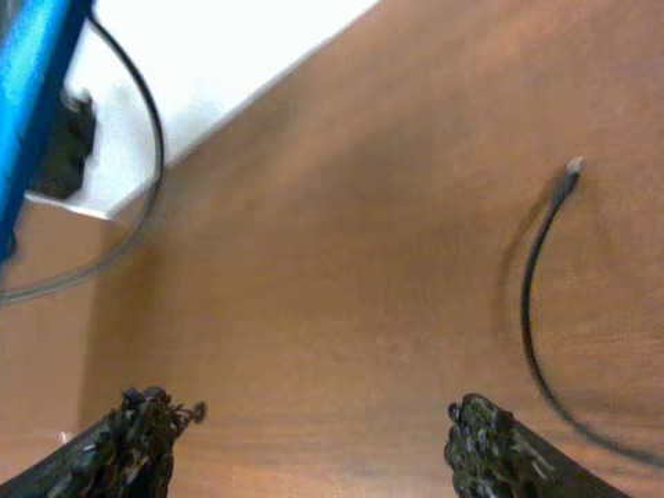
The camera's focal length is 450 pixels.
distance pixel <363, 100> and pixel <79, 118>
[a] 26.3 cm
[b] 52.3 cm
[a] 26.3 cm
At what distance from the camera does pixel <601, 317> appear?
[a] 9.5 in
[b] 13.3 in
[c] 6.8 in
[a] 9.5 in
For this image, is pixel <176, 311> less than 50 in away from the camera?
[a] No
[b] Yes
[b] Yes
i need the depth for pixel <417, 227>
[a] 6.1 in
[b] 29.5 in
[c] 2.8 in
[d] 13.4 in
[d] 13.4 in
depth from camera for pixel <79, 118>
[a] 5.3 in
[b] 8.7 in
[b] 8.7 in
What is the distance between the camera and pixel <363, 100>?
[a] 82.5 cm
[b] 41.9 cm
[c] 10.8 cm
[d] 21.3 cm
[b] 41.9 cm
